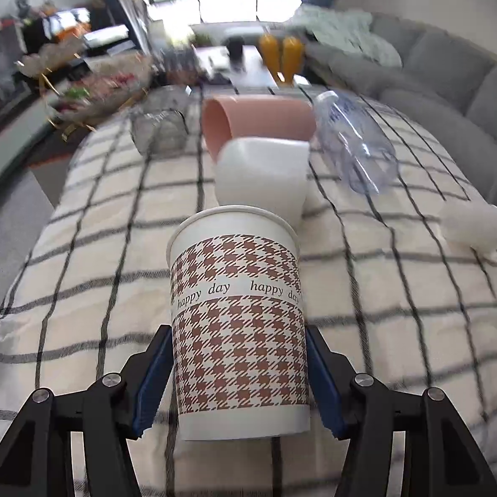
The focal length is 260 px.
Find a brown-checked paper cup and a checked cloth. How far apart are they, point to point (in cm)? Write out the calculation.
Brown-checked paper cup: pixel (239, 337), depth ≈ 8.7 cm
Checked cloth: pixel (419, 310), depth ≈ 16.1 cm
Difference across the image ≈ 14.0 cm
Depth difference = 16.1 - 8.7 = 7.4 cm
Straight-line distance = √(difference across the image² + depth difference²) = √(14.0² + 7.4²) = 15.8 cm
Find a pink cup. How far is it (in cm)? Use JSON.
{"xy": [264, 116], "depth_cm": 21.4}
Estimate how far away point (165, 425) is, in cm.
12.6
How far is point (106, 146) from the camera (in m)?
0.302
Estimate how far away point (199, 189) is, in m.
0.237
